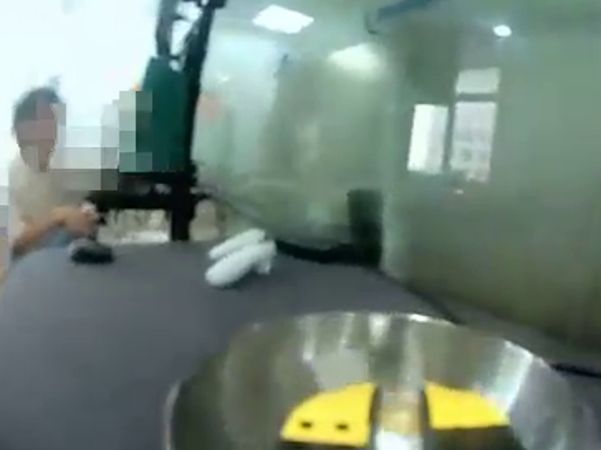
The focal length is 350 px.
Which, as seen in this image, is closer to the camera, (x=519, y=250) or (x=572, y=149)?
(x=572, y=149)

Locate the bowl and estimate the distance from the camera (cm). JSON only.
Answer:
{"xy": [517, 389], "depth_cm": 15.5}

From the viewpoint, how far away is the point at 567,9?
0.316 meters

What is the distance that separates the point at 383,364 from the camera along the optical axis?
0.213 meters

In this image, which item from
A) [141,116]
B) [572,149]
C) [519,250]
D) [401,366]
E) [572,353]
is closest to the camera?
[401,366]

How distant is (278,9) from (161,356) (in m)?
1.227

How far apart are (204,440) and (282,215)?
0.973 m

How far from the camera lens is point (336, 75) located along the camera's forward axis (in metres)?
0.812

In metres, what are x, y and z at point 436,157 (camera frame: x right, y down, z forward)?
(0.230, -0.118, 0.558)

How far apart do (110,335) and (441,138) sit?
57.7 cm

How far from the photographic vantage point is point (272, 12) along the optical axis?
3.874ft

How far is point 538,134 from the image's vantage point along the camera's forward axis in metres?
0.389

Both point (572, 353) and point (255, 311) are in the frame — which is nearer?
point (572, 353)

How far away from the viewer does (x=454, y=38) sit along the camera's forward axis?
499mm

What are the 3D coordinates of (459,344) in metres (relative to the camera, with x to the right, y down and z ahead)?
(0.100, 0.080, 0.200)

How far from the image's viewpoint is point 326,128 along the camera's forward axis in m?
0.854

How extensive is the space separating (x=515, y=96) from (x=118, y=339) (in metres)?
0.616

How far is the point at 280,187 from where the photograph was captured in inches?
42.99
